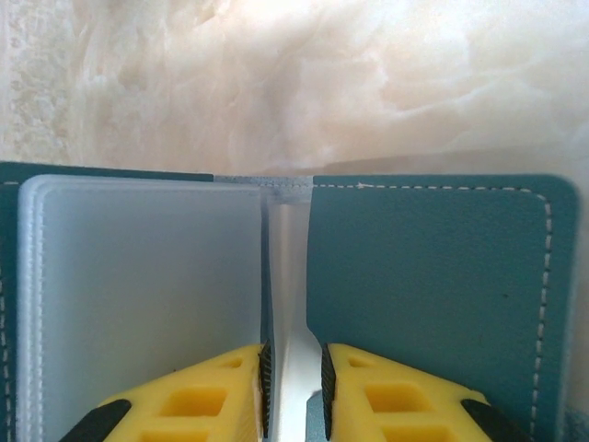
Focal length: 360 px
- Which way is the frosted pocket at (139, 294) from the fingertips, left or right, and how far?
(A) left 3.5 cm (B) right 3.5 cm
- A
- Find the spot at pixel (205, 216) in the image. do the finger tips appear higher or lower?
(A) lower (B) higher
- A
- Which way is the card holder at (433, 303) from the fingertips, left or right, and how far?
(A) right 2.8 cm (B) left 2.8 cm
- A
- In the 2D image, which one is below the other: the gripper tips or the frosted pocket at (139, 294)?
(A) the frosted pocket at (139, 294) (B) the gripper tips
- B
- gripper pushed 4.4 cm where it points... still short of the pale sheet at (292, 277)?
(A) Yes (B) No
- B
